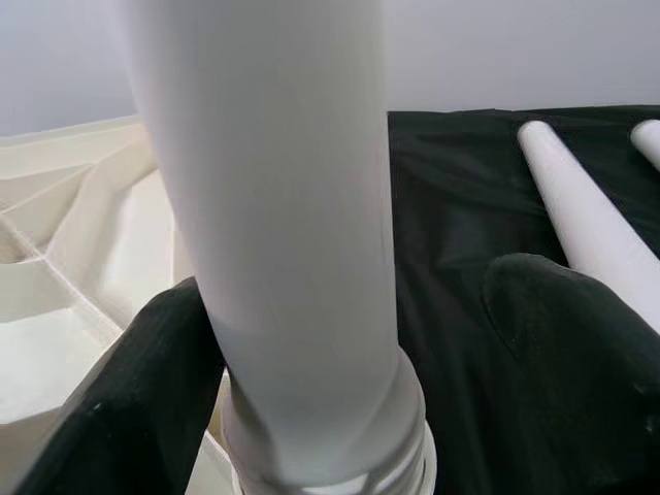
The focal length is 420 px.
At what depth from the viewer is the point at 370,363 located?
74mm

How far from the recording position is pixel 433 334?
0.226 metres

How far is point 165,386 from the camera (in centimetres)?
6.3

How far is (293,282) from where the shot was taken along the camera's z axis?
6.2cm

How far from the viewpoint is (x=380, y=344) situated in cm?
7.2

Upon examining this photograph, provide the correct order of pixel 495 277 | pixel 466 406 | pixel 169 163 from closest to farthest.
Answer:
1. pixel 169 163
2. pixel 495 277
3. pixel 466 406

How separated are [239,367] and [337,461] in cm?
2.5

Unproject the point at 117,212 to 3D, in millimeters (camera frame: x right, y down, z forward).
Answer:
(-166, -23, 323)

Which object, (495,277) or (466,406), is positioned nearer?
(495,277)

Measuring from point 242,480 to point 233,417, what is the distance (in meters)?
0.014

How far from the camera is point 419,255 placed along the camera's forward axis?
29.7 centimetres

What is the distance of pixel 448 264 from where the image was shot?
0.940 feet

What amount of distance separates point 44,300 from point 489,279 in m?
0.245

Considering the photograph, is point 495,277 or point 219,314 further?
point 495,277

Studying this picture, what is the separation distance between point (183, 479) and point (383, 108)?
0.206 ft

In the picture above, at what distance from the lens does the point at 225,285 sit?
2.52 inches

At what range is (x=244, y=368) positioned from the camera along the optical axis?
71 mm

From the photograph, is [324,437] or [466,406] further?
[466,406]

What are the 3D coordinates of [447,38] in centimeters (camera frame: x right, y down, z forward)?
(12.4, -21.7, 44.5)

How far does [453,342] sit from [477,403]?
3.9 centimetres

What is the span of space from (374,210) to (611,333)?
0.134 feet

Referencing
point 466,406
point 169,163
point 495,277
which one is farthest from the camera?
point 466,406

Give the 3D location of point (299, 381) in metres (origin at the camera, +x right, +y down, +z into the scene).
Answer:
(-0.006, 0.025, 0.074)
